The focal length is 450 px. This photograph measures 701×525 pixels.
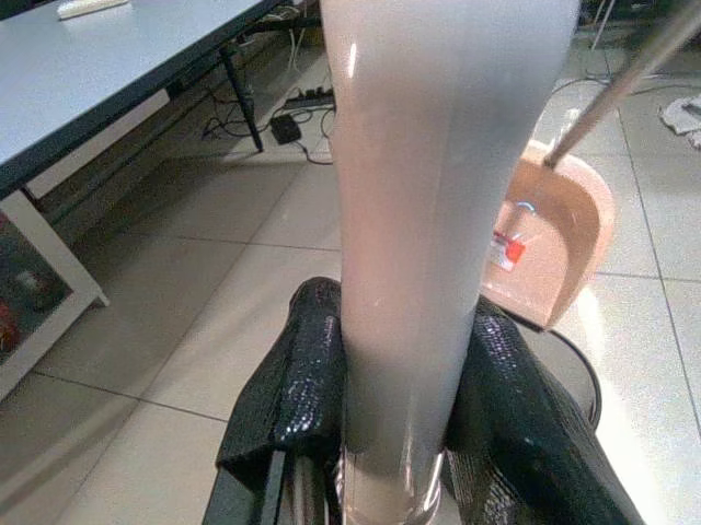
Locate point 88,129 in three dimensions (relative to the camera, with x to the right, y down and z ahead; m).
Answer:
(-0.252, -0.126, 0.421)

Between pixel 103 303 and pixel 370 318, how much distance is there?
1.30 meters

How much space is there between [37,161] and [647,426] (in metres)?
0.89

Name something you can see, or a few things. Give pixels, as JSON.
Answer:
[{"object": "peach dustpan", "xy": [552, 246]}]

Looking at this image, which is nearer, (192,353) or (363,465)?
(363,465)

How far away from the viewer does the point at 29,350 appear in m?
1.01

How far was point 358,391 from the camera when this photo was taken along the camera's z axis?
7.1 centimetres

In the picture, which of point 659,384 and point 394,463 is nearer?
point 394,463

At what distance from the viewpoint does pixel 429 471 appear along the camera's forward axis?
0.275 ft

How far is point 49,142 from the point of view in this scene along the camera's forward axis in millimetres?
388

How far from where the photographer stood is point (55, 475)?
847mm

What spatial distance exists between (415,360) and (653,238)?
113.3 centimetres

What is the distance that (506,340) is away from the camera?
71 mm

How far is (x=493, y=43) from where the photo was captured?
6.2cm

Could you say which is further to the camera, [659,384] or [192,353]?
[192,353]

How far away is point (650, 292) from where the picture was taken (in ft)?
2.93

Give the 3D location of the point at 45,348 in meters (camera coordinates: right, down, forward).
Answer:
(-0.729, 0.202, 1.049)

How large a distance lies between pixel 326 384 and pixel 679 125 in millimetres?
1565
